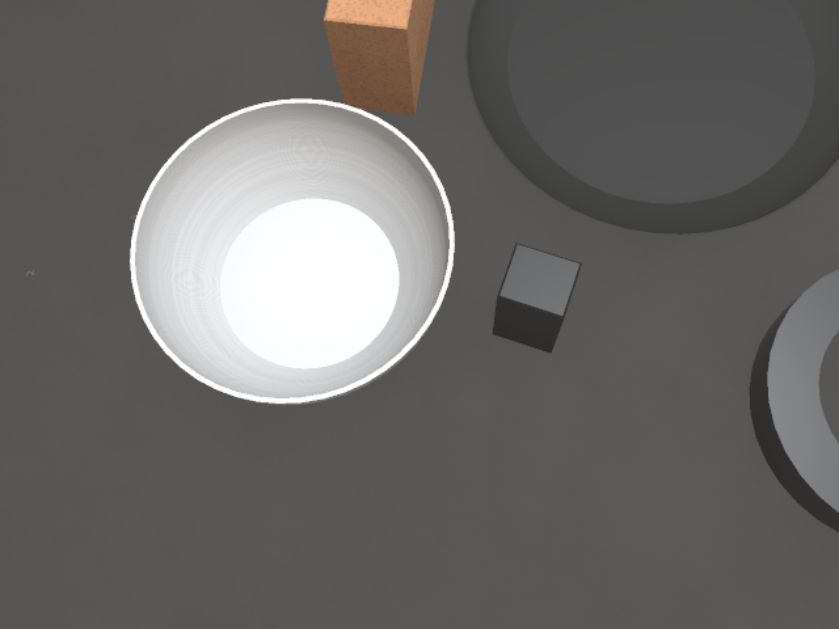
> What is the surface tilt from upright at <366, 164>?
30 deg
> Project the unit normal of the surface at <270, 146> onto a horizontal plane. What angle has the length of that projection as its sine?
64 deg
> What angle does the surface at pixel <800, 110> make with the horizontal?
0 deg
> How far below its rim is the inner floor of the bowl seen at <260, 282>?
4 cm
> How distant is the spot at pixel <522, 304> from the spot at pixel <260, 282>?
12 cm
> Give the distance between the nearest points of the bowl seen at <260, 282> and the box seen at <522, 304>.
2 cm
